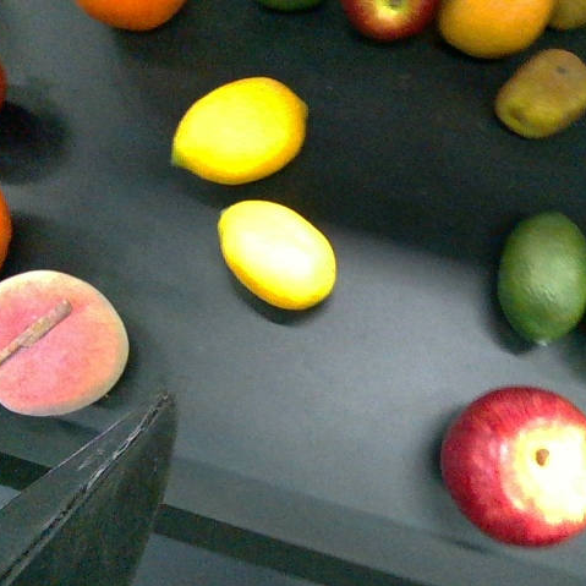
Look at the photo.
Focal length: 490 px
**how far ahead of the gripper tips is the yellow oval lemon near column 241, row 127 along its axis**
24.3 centimeters.

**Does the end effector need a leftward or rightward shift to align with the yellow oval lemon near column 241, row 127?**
Left.

